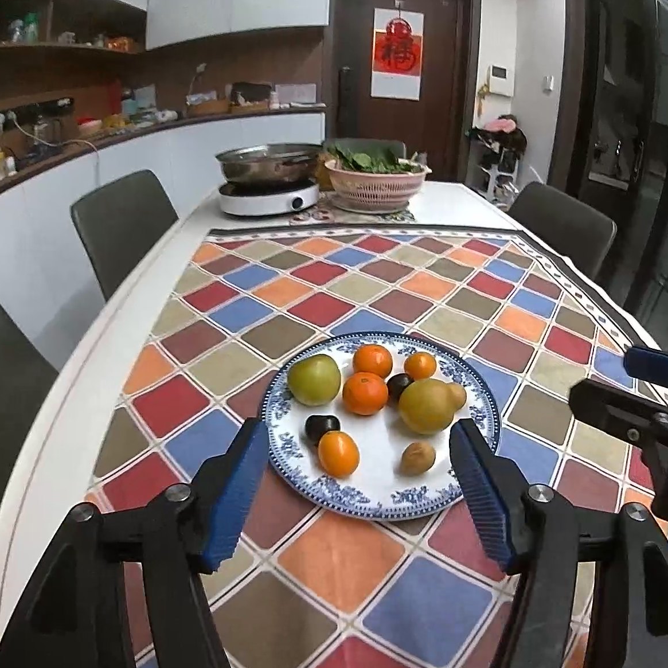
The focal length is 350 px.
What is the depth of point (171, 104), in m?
1.588
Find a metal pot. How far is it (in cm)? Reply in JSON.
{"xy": [265, 163], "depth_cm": 67.5}
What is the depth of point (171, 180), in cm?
161.4
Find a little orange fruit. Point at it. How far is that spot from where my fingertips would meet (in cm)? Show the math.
Where the fingertips would meet: at (358, 426), depth ≈ 13.1 cm
Little orange fruit: at (364, 389), depth ≈ 30.7 cm
Forward = object depth − fingertip depth = 30.7 − 13.1 = 17.6 cm
Right of the fingertips ≈ 0.5 cm
Down from the fingertips ≈ 1.3 cm
Total distance = √(forward² + right² + down²) = √(17.6² + 0.5² + 1.3²) = 17.7 cm
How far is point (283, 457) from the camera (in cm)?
26.6
